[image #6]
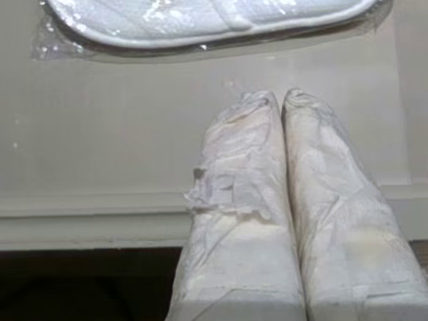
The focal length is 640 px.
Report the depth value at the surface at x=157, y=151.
about 51.3 cm
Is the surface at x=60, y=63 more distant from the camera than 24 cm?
yes
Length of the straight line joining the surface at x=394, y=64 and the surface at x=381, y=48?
about 1.7 cm
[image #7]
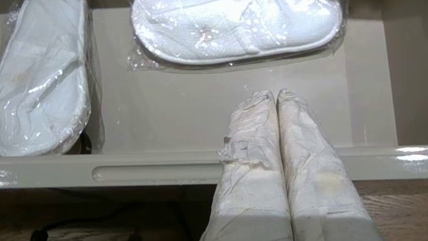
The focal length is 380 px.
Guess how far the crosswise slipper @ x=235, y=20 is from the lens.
about 50.6 cm
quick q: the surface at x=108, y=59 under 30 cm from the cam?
no
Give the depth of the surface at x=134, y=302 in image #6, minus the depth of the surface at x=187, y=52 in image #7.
35.2 cm
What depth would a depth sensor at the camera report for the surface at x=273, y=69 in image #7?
about 52.2 cm
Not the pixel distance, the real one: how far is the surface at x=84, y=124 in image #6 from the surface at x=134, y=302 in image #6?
about 41.0 cm
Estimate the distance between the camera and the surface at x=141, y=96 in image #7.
about 53.7 cm
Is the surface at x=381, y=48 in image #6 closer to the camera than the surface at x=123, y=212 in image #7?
yes
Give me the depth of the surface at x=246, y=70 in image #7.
about 52.7 cm
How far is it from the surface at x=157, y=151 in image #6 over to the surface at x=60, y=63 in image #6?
about 11.3 cm
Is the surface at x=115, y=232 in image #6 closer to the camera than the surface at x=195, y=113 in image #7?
yes
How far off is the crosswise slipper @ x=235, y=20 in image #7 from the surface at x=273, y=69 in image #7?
about 8.3 cm
